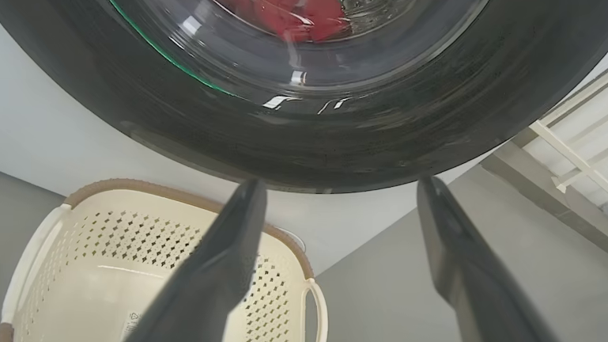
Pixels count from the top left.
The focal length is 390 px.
Query: Can you tell how far the clothes located at (296, 12) is from the camera?
Result: 39.4cm
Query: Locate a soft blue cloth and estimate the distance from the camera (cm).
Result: soft blue cloth not visible
